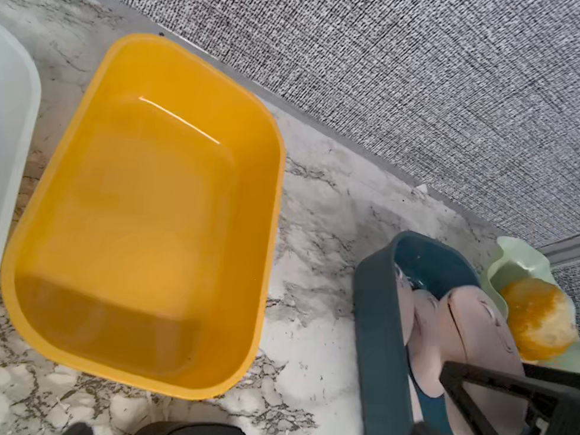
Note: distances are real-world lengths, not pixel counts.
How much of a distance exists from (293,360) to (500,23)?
387mm

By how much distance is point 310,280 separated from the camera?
1.326 ft

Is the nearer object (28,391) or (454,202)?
(28,391)

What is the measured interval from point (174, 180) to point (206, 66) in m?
0.094

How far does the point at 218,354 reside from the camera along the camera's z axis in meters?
0.276

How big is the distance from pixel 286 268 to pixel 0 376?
24.3cm

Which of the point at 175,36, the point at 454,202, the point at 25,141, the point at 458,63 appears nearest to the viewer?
the point at 25,141

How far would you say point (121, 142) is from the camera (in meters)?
0.317

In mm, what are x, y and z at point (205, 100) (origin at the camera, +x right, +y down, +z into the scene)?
(-76, -96, 344)

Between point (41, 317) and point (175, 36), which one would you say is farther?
point (175, 36)

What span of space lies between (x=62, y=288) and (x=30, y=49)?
7.37 inches

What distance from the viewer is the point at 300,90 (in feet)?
1.657

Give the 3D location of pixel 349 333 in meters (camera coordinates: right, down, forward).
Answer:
(0.057, 0.110, 0.413)

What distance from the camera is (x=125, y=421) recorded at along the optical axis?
0.831 ft

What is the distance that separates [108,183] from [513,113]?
1.647 feet

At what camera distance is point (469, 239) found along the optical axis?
0.651m

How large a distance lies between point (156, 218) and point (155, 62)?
11.9 cm

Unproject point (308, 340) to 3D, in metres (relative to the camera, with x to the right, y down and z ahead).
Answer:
(0.014, 0.107, 0.376)

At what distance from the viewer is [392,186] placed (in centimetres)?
56.6

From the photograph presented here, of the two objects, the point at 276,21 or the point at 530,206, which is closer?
the point at 276,21

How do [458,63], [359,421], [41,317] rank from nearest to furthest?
[41,317]
[359,421]
[458,63]

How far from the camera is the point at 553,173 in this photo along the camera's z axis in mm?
643

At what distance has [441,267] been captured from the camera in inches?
18.49
